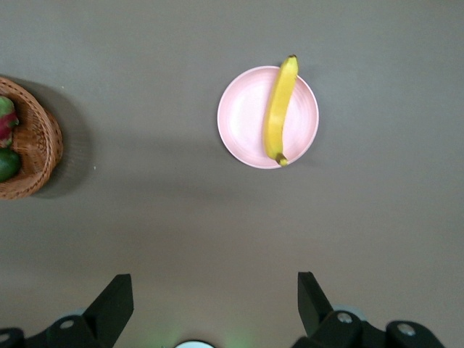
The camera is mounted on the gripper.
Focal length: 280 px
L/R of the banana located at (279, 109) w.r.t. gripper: right
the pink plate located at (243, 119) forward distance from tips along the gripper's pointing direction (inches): 16.5
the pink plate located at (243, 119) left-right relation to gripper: right
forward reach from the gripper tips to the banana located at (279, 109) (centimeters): 36.5
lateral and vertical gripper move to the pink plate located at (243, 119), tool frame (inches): right by 1.3, up by 4.8
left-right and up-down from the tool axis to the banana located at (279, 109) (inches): right by 3.8, up by 5.5
